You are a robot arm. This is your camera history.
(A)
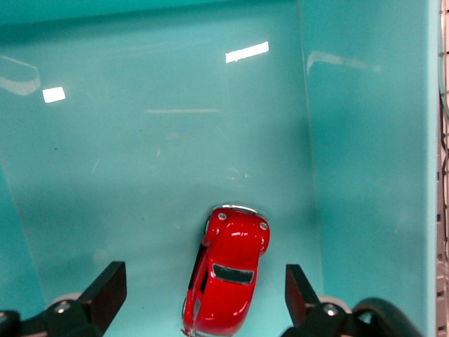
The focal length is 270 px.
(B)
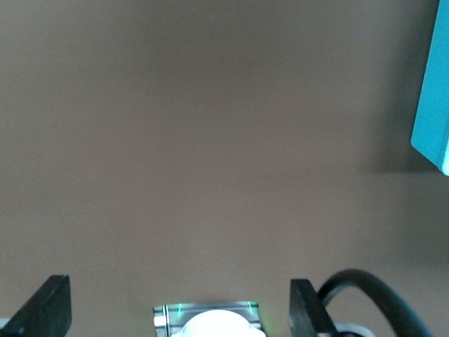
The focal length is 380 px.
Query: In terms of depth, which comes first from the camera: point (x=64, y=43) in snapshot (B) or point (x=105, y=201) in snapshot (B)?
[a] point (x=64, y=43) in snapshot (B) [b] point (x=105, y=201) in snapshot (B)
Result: [a]
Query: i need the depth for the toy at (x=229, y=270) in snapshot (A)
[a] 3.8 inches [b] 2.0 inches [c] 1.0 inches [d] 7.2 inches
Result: [d]
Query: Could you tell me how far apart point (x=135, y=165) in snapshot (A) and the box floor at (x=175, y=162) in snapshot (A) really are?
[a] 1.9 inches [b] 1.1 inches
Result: [b]
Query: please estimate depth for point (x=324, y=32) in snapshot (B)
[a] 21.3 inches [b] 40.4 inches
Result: [a]
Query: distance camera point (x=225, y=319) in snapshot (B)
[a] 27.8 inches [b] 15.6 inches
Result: [a]
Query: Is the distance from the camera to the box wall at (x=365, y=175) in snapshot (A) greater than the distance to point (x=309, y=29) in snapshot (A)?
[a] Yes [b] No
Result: [b]
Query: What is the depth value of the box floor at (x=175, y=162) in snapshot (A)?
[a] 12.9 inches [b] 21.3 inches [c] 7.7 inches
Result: [c]
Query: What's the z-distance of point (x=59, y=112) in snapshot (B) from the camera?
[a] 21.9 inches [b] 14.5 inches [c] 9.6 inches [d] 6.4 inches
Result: [a]
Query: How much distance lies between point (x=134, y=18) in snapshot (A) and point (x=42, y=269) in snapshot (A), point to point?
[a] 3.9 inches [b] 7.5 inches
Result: [b]
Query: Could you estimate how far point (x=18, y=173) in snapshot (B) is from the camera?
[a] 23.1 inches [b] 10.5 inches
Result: [a]
